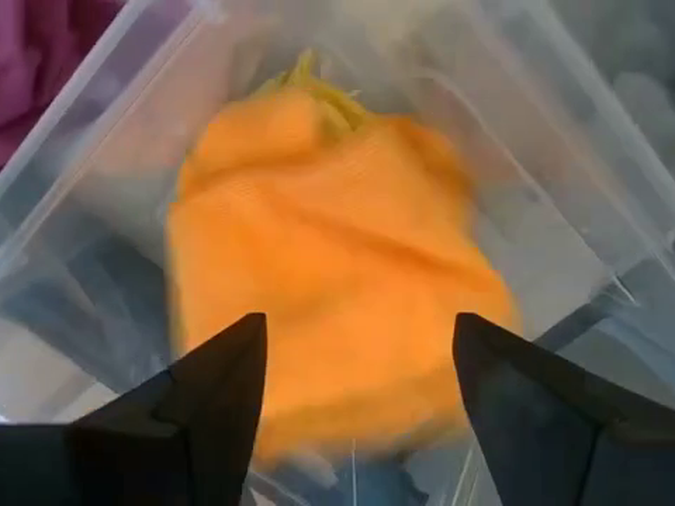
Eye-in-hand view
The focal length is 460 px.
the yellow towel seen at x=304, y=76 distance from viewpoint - 242 millimeters
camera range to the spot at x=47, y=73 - 190 millimeters
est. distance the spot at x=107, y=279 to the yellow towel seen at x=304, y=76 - 176 millimeters
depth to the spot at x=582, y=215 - 310 millimeters
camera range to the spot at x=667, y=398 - 376 millimeters
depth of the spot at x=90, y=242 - 278 millimeters
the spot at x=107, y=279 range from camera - 286 millimeters
